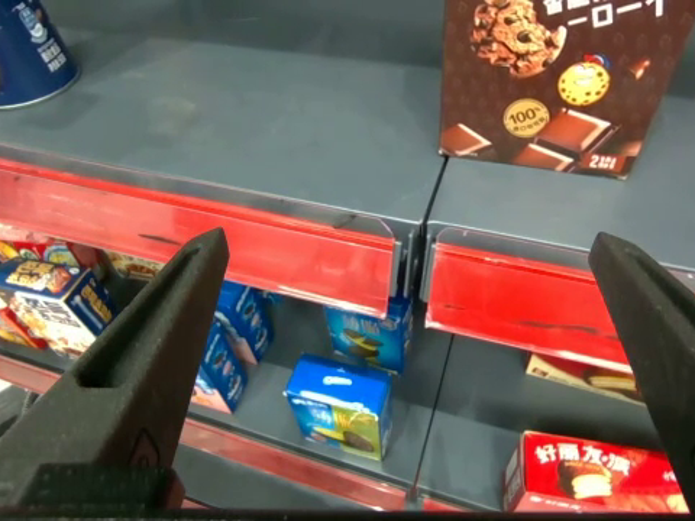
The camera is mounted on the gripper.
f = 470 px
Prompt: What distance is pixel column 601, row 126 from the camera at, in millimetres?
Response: 204mm

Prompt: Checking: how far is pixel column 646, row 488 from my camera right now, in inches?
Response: 15.3in

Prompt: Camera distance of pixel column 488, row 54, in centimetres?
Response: 19.9cm

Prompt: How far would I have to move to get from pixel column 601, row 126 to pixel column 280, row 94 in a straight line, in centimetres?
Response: 18.6cm

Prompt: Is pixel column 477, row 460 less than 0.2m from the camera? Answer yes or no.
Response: no

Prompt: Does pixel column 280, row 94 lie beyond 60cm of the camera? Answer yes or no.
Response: no

